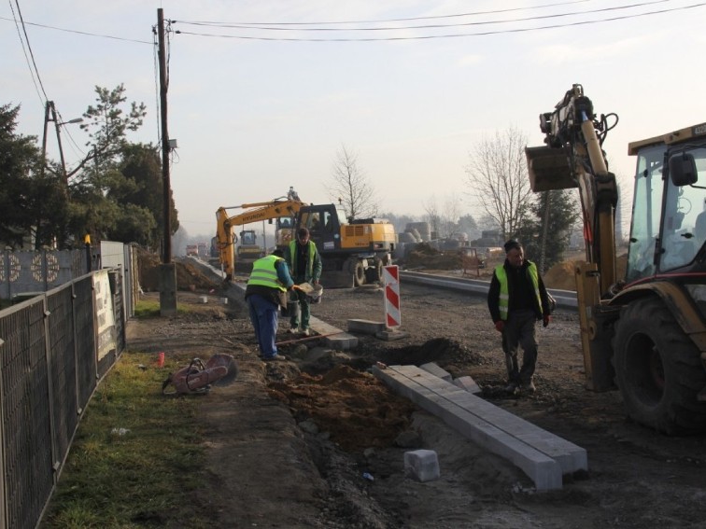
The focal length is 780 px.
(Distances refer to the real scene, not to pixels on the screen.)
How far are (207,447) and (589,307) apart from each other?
4.14m

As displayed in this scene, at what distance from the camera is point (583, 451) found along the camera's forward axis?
5.84m

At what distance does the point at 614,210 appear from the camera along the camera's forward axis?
837 cm

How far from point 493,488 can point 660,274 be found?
2558mm

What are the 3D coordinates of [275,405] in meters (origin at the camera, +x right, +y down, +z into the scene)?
(-0.82, 1.48, 8.23)

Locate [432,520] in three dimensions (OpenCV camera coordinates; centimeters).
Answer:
(54, 174, 531)

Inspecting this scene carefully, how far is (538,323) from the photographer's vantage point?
1486 cm

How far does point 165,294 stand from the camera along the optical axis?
18.8 m

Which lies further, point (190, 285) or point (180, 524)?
point (190, 285)

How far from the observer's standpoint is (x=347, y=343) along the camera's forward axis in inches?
514

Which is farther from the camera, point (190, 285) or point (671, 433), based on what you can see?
point (190, 285)

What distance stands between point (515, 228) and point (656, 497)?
1088 inches

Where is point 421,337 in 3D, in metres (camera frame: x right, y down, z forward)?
(1.20, 1.27, 13.61)

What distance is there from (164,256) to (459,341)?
11.3 metres

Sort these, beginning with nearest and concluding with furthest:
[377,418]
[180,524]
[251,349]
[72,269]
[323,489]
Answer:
[180,524]
[323,489]
[377,418]
[251,349]
[72,269]

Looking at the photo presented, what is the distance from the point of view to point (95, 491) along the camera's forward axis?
5301mm

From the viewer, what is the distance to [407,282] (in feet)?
97.0

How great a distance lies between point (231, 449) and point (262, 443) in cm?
30

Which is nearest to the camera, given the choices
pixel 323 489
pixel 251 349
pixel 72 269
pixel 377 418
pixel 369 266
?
pixel 323 489

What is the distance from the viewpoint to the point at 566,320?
1538cm

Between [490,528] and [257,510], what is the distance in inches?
59.2

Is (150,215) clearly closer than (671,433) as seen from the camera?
No

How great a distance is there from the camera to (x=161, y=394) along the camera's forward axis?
28.7ft
